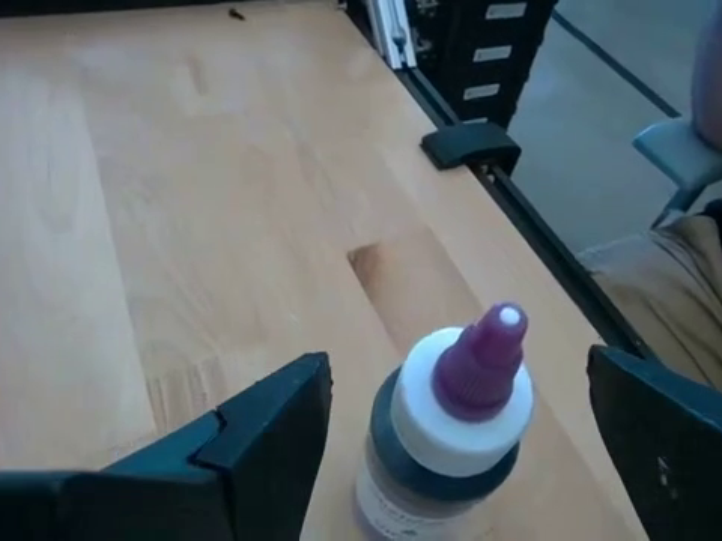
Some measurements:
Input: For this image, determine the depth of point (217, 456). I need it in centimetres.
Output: 6.3cm
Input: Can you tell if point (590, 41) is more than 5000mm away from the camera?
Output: no
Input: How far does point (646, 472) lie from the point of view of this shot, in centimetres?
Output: 8.0cm
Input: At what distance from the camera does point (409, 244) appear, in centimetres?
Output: 24.6cm
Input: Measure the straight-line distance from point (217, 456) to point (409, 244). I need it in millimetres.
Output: 191mm
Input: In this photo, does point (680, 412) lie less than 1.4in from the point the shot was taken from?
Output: no
